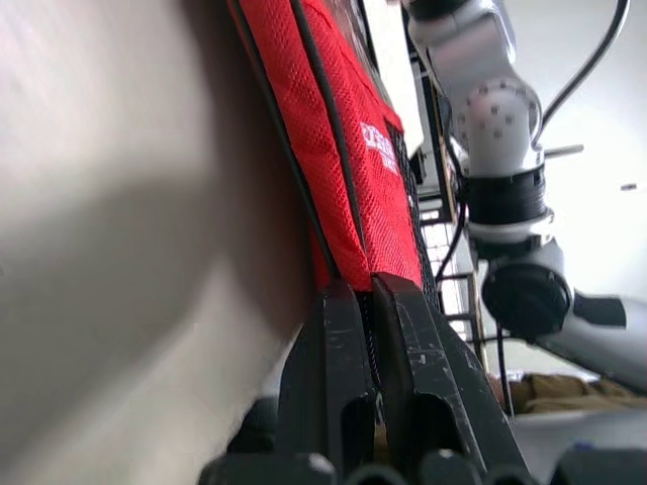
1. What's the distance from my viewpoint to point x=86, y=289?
9.2 centimeters
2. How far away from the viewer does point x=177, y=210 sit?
11.8 centimeters
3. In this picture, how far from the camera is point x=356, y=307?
7.7 centimeters
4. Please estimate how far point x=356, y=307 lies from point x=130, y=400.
6.5 centimeters
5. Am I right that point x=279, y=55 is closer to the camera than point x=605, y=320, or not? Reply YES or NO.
YES
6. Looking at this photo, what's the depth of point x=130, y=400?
9.9 centimeters
